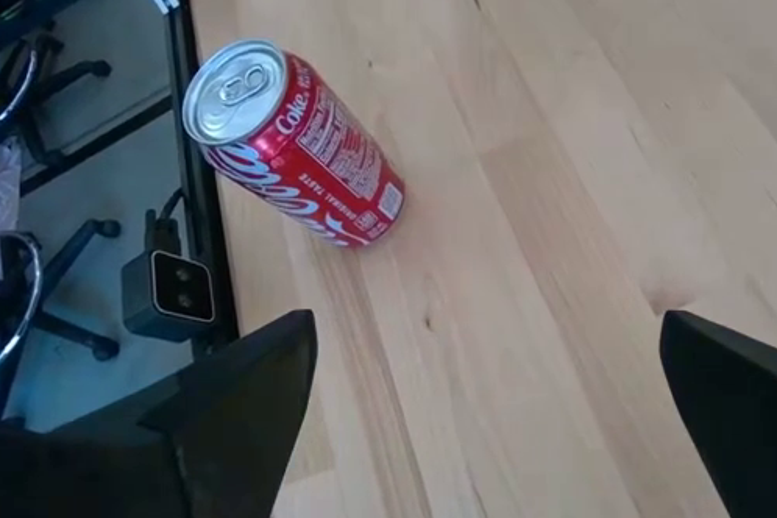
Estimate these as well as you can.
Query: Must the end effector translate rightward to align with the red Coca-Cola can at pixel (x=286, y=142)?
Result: no
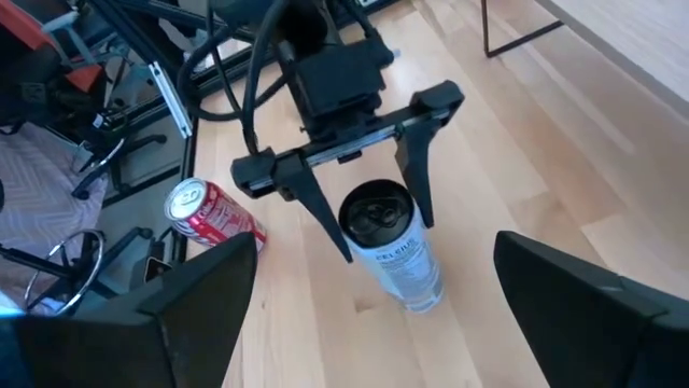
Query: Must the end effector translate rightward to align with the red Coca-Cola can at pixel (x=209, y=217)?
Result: no
